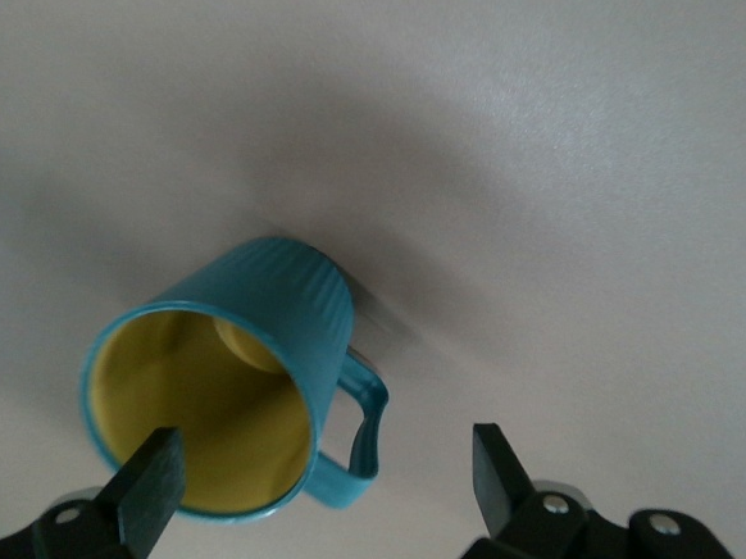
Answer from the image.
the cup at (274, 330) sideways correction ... 0.7 inches to the left
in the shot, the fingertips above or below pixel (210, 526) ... above
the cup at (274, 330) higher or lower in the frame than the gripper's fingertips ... higher
